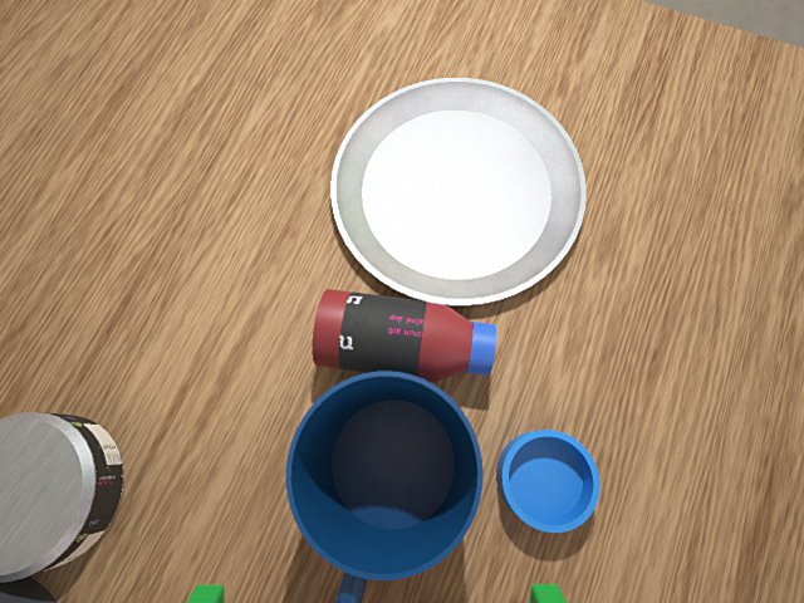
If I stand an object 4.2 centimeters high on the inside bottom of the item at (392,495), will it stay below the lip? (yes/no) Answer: Yes
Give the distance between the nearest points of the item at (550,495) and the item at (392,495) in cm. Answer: 2.1 centimeters
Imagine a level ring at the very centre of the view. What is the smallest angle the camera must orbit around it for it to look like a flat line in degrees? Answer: 74°
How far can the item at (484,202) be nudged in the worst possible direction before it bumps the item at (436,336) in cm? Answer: 0.6 centimeters
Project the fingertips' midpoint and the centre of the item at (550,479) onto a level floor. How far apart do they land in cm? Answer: 8.6 centimeters
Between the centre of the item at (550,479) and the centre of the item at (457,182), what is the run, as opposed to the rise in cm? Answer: 19.2 centimeters
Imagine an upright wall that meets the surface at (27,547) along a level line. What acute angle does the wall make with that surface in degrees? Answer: 90°
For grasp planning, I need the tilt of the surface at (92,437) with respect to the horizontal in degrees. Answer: 90°
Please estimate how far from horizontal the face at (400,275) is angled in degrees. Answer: 29°
